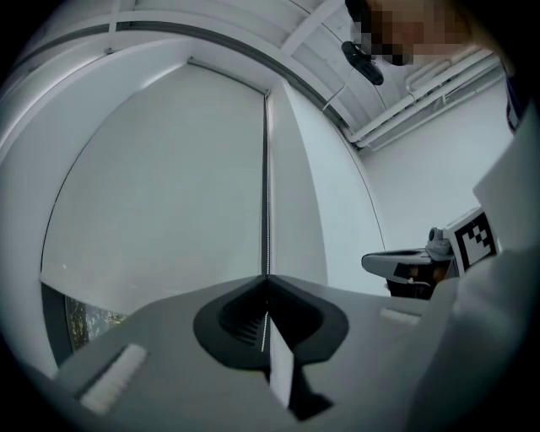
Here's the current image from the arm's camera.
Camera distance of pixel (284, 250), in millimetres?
387
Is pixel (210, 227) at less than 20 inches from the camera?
Yes.
